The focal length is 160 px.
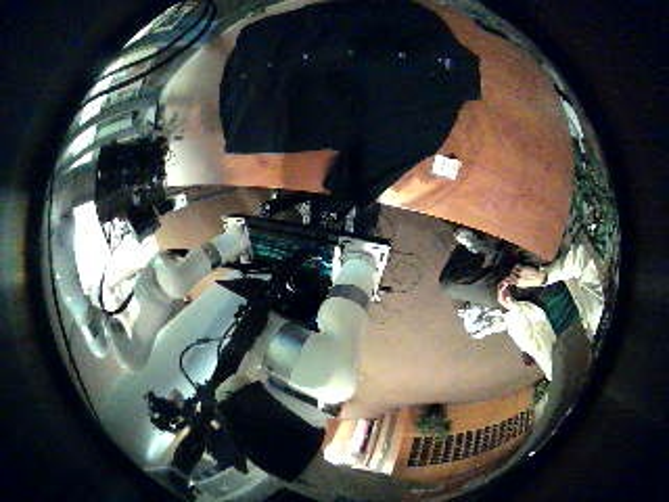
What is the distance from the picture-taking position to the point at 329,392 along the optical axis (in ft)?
0.50

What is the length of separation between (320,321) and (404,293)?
3.911ft

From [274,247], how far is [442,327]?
1678 mm

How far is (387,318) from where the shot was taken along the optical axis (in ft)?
4.62

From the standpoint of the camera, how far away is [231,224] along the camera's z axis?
531 mm

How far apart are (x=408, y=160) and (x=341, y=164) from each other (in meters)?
0.12

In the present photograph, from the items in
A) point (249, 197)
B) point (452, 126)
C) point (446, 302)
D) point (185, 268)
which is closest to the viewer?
point (452, 126)

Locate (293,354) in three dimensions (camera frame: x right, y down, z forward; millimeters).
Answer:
(-47, 144, 183)

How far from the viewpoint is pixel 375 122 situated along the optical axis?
223 millimetres

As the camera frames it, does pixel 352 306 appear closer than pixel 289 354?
No

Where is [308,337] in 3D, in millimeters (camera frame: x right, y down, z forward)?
(-29, 131, 207)

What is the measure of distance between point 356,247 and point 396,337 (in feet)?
5.29

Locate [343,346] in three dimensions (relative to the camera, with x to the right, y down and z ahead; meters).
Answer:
(0.022, 0.141, 0.201)

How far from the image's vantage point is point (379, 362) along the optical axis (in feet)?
5.99

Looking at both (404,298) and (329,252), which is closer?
(329,252)

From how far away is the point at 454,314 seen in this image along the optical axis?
1.13 meters

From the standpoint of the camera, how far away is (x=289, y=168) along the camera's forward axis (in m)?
0.32

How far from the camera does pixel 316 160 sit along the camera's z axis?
0.29 m

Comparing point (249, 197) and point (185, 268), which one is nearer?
point (185, 268)

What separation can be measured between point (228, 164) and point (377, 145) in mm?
395

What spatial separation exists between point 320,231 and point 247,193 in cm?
124.6

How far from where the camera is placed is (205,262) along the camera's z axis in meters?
0.40

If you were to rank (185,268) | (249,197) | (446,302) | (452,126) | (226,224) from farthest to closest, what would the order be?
(249,197)
(446,302)
(226,224)
(185,268)
(452,126)
